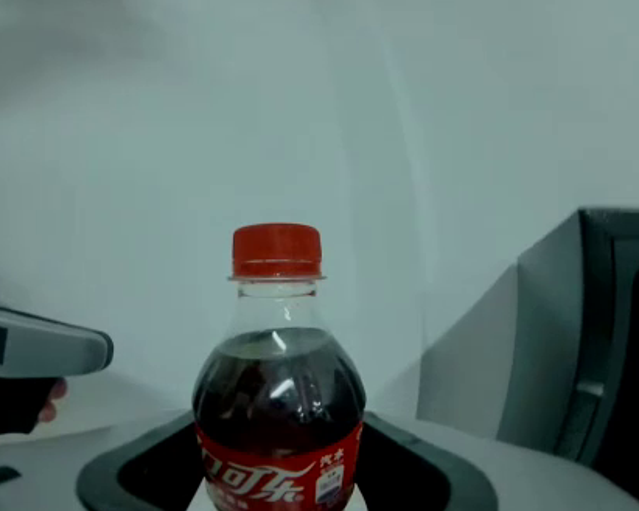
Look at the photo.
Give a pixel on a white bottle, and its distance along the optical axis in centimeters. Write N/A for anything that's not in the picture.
N/A
Of the two, the spot at 297,266 and the spot at 476,171, which one is farther back?
In this photo, of the spot at 297,266 and the spot at 476,171, the more distant one is the spot at 476,171.
i need the depth for the spot at 397,314
Measured from the camera, the spot at 397,314 is 46.0 centimetres away.
Give the pixel coordinates of a cola bottle. Write N/A for anything that's not in the picture.
279,423
